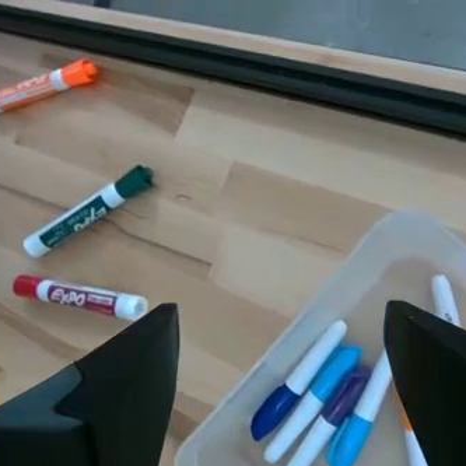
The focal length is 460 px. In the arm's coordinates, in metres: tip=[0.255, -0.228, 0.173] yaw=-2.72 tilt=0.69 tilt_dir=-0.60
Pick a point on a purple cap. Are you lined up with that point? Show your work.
Purple cap: at (342, 400)
Going straight down, the gripper lands at: (384, 340)
Gap right in the picture ≈ -0.024 m
Gap up in the picture ≈ -0.034 m
Picture right, in the arm's axes = (cos(yaw), sin(yaw)) = (cos(-2.72), sin(-2.72)) = (-0.912, -0.409)
Picture up, in the arm's axes = (-sin(yaw), cos(yaw)) = (0.409, -0.912)
Move = gap right × picture right + gap up × picture up = -0.024 × (-0.912, -0.409) + (-0.034) × (0.409, -0.912) = (0.008, 0.041) m
New position = tip + move = (0.255, -0.228) + (0.008, 0.041) = (0.263, -0.187) m
Length of the move = √(0.008² + 0.041²) = 0.042 m
Lined up (within 0.02 m)? 0.042 ≥ 0.02, so no
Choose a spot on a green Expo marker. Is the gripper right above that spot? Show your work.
Green Expo marker: at (133, 182)
Going straight down, the gripper lands at: (384, 340)
Gap right in the picture ≈ -0.168 m
Gap up in the picture ≈ 0.115 m
Picture right, in the arm's axes = (cos(yaw), sin(yaw)) = (cos(-2.72), sin(-2.72)) = (-0.912, -0.409)
Picture up, in the arm's axes = (-sin(yaw), cos(yaw)) = (0.409, -0.912)
Move = gap right × picture right + gap up × picture up = -0.168 × (-0.912, -0.409) + 0.115 × (0.409, -0.912) = (0.200, -0.036) m
New position = tip + move = (0.255, -0.228) + (0.200, -0.036) = (0.455, -0.264) m
Length of the move = √(0.200² + (-0.036)²) = 0.203 m
Lined up (within 0.02 m)? 0.203 ≥ 0.02, so no
